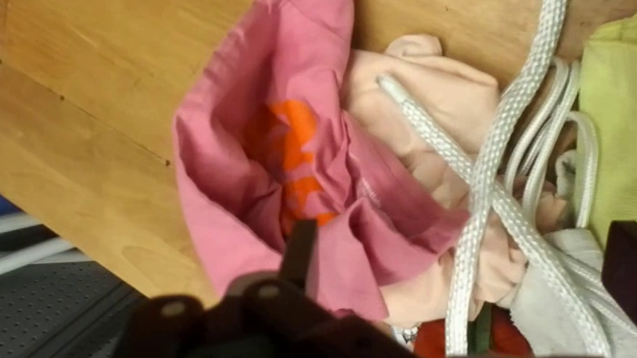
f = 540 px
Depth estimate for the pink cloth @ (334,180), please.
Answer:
Maybe 354 mm.
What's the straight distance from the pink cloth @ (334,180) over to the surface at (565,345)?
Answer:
Estimated: 180 mm.
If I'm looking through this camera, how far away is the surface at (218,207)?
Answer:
It's about 335 mm away.
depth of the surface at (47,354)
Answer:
Roughly 1006 mm.
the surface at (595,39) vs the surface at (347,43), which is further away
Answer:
The surface at (347,43), it's more distant.
